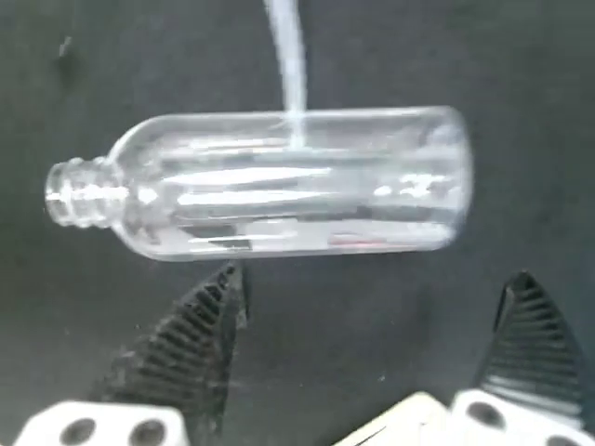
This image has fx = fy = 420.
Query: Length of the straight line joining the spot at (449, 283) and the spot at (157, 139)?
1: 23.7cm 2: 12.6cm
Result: 2
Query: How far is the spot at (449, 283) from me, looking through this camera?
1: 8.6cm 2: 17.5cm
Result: 2
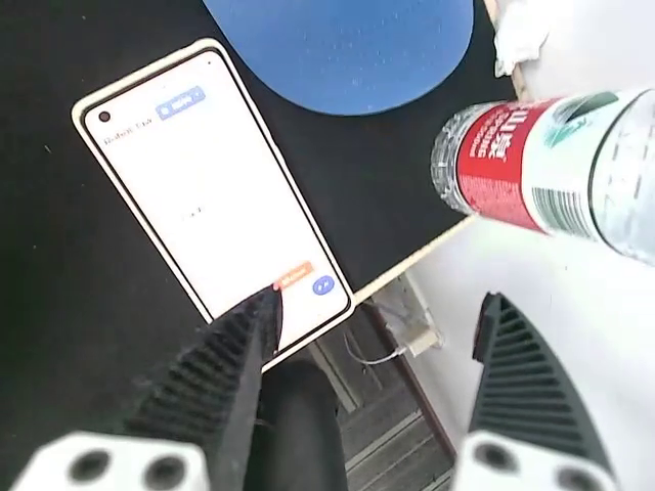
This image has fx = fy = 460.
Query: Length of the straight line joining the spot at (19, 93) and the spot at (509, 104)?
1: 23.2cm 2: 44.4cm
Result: 1
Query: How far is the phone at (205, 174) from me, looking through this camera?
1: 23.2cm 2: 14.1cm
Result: 1
